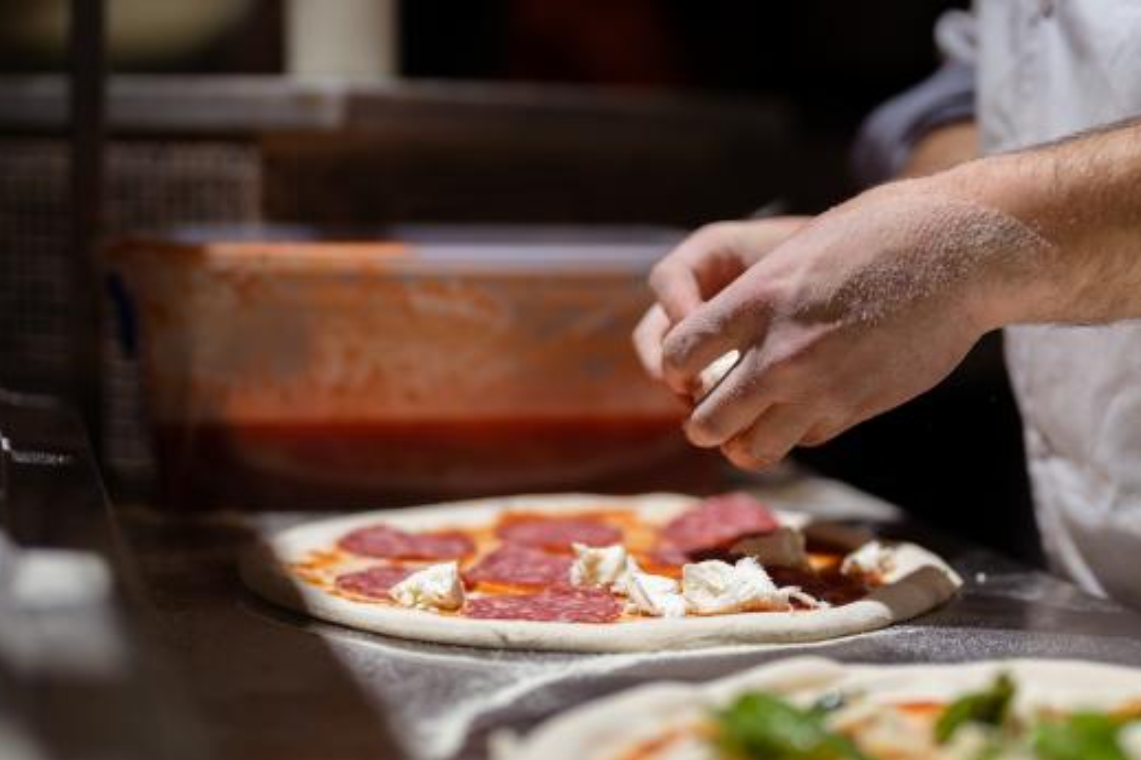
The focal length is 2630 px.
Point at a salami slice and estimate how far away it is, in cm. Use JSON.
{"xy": [549, 606], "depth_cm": 108.6}
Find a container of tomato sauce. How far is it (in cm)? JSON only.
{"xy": [397, 364], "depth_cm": 133.7}
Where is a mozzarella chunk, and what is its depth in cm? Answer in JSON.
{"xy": [734, 589], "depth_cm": 108.1}
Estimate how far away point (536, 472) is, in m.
1.388
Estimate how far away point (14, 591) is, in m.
0.898
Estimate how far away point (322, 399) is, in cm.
133.2
